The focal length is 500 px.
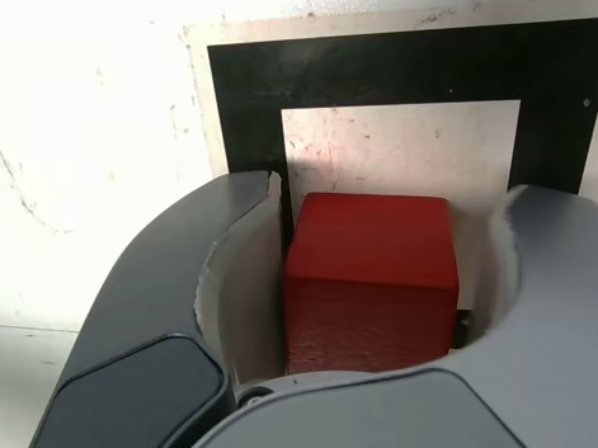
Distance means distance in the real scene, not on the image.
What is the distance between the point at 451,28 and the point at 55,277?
0.161 metres

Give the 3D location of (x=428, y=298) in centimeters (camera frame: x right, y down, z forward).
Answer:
(2.9, 1.7, 11.4)

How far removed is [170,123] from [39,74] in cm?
4.1

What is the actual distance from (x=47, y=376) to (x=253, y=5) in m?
0.191

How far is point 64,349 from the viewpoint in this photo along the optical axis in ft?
0.689

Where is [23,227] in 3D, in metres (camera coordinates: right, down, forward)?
(-0.101, 0.001, 0.175)

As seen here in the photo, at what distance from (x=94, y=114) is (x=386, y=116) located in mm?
86

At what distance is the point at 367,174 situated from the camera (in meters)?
0.144

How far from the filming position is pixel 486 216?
144 millimetres

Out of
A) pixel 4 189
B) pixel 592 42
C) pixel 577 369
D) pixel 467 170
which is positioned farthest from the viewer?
pixel 4 189

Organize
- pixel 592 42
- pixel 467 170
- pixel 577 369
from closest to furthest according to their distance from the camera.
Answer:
pixel 577 369 < pixel 592 42 < pixel 467 170

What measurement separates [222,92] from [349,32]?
0.038 metres

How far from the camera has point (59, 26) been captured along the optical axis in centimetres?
13.3

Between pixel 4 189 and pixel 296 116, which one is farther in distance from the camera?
pixel 4 189

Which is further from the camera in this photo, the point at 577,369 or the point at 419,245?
the point at 419,245

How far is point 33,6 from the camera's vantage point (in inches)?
5.15

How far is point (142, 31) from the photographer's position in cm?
13.0

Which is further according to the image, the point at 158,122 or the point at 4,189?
the point at 4,189

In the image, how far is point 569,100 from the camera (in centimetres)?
12.5

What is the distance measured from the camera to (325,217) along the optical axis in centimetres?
13.6

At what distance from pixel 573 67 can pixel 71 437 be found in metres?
0.129

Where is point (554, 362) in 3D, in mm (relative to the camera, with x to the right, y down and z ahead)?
(32, 18, 64)

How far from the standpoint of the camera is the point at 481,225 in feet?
0.482
